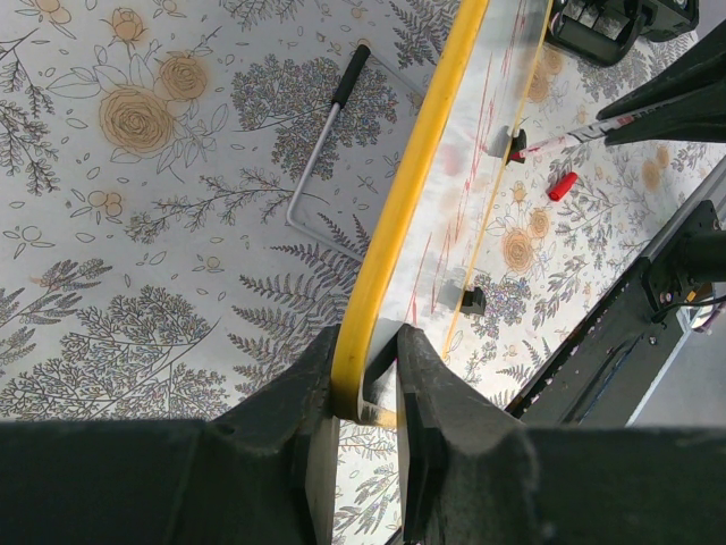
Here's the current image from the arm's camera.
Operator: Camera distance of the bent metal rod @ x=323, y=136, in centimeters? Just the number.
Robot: 34.7
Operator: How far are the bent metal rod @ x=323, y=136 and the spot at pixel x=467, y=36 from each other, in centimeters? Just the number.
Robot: 24.1
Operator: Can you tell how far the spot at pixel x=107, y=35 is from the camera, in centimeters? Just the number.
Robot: 28.3
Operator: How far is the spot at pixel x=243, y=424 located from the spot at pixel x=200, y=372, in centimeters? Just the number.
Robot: 24.2
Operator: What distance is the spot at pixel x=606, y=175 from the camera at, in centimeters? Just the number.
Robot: 52.8
